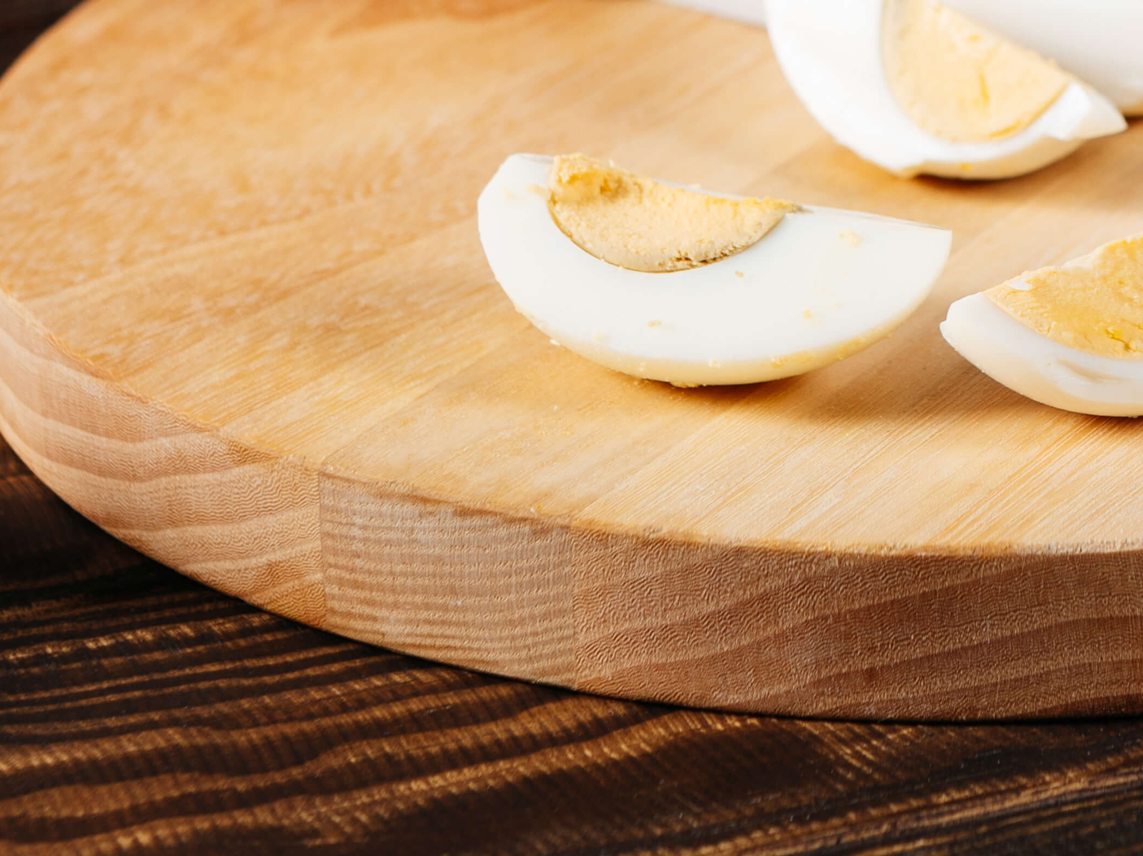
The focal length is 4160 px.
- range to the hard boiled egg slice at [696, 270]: 0.510 metres.
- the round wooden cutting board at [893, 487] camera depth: 0.484 metres.
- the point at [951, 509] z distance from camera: 0.479 metres.
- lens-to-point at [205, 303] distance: 0.528 metres.
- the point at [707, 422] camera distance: 0.497 metres.
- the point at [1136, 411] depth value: 0.492 metres.
